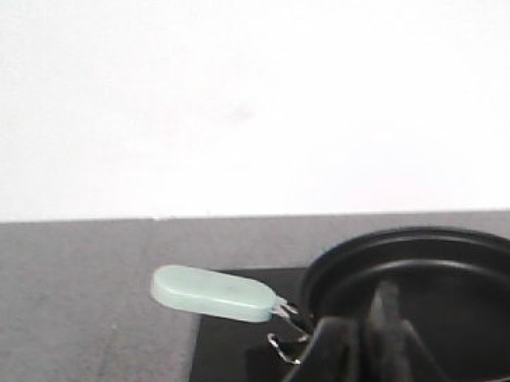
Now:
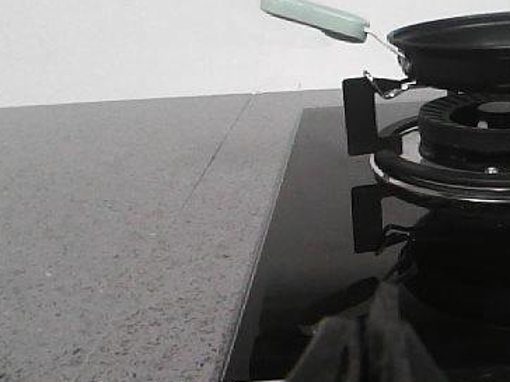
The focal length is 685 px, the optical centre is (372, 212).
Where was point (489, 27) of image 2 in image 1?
[408, 242]
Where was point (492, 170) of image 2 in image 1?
out of view
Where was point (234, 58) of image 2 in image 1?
[135, 184]
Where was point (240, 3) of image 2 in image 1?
[142, 132]
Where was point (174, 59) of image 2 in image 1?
[66, 184]
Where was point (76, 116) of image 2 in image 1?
out of view
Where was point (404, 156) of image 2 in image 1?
out of view
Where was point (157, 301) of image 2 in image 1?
out of view
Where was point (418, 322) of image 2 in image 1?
out of view
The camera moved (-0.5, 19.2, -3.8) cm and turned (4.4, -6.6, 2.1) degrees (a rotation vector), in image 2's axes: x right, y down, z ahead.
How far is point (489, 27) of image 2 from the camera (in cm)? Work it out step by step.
In image 1: (408, 242)
Lens distortion: small
Without the rotation = (408, 242) rotated by (-4.4, 6.6, -2.1) degrees = (491, 293)
Shift in y = 293 - 27 = 266 px
Pixels from centre = 293 - 212 = 81 px
Depth = (focal length × move down - pixels from centre × move ahead) / shift = (685 × 19.2 - 81 × (-3.8)) / 266 = (13152 - (-307.8)) / 266 = 13459.8 / 266 = 50.6 cm
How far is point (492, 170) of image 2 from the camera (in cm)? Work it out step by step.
In image 1: out of view, so can't triangulate
Estimated depth ≈ 40.4 cm
